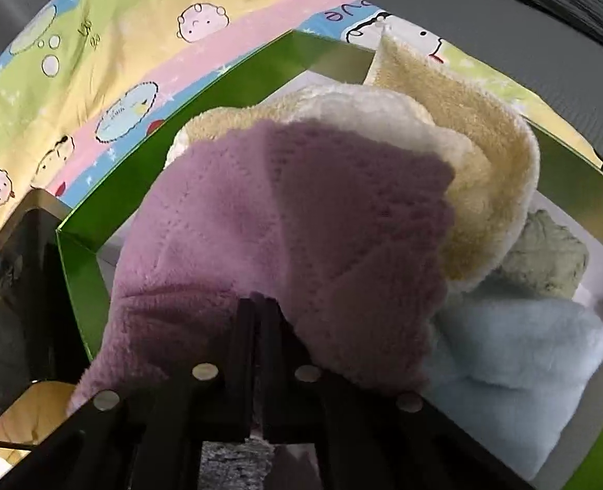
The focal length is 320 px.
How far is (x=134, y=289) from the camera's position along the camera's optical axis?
0.344 feet

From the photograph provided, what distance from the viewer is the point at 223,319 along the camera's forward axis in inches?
3.92

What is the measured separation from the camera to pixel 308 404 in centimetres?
6.6

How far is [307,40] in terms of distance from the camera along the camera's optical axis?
0.564 feet

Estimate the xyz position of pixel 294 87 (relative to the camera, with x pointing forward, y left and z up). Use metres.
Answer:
(0.199, 0.003, 0.106)

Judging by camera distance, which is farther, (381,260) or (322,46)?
(322,46)

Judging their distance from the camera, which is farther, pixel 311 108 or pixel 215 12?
pixel 215 12

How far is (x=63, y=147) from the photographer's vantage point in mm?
348

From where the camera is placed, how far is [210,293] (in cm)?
10.4

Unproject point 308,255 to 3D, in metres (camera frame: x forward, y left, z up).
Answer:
(0.083, -0.002, -0.003)

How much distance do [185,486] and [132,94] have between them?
0.426 metres

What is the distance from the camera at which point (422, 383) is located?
68 mm

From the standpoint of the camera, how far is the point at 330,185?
80mm

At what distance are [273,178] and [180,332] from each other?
5.7 centimetres

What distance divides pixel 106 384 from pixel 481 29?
1.400ft

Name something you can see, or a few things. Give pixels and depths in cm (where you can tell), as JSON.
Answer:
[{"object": "purple fluffy cloth", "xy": [290, 232], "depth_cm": 8.7}, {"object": "grey cloth", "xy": [232, 482]}, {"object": "light blue cloth", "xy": [524, 357]}, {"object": "green box", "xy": [82, 265], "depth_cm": 15.0}, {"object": "pale green cloth", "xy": [545, 259]}, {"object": "cream cloth", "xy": [488, 170]}]

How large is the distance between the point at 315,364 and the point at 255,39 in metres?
0.361

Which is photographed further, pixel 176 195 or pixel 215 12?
pixel 215 12
